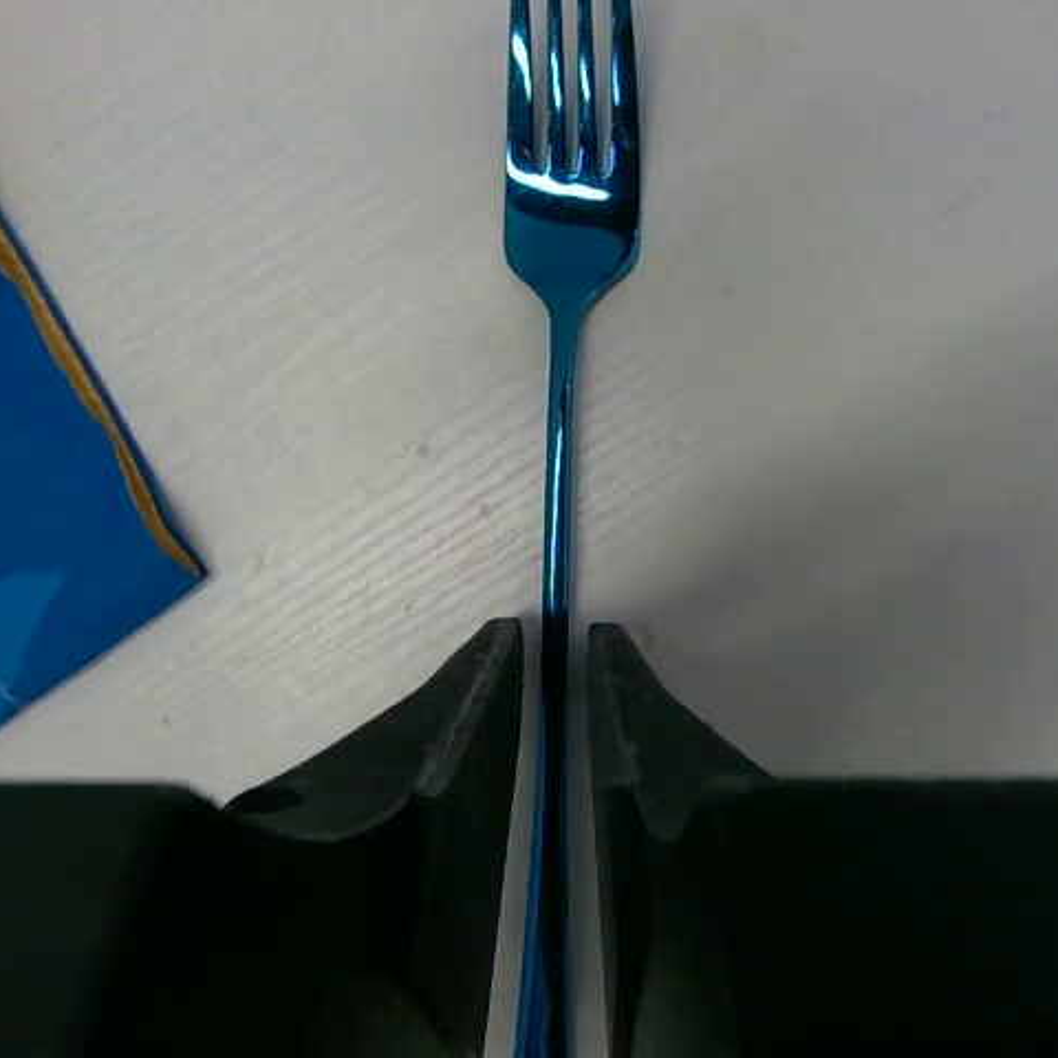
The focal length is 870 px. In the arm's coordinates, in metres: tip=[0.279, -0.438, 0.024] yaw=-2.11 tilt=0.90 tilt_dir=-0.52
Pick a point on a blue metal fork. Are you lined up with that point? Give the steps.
Blue metal fork: pixel (563, 221)
Spot straight below the gripper: (554, 641)
Gap right in the image ≈ 0.002 m
Gap up in the image ≈ 0.070 m
Image right, in the arm's axes = (cos(yaw), sin(yaw)) = (cos(-2.11), sin(-2.11)) = (-0.513, -0.858)
Image up, in the arm's axes = (-sin(yaw), cos(yaw)) = (0.858, -0.513)
Move = gap right × image right + gap up × image up = 0.002 × (-0.513, -0.858) + 0.070 × (0.858, -0.513) = (0.059, -0.038) m
Target = tip + move = (0.279, -0.438) + (0.059, -0.038) = (0.338, -0.476) m
Length of the move = √(0.059² + (-0.038)²) = 0.070 m
Lined up (within 0.02 m)? 0.070 ≥ 0.02, so no
